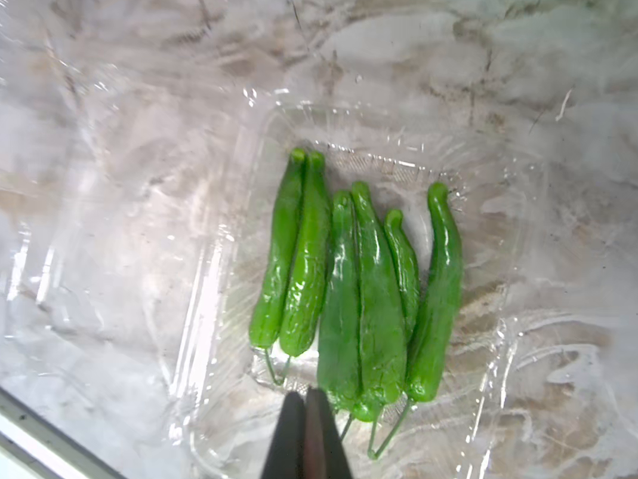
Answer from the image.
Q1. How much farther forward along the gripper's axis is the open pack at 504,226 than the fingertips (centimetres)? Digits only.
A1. 12.7

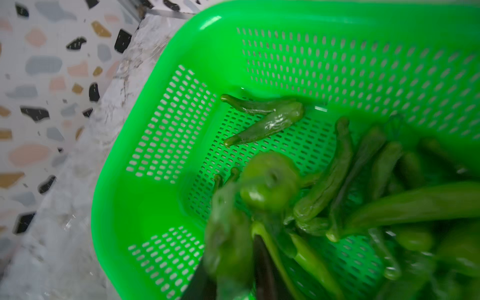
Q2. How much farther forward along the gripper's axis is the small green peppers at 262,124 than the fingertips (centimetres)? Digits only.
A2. 13.5

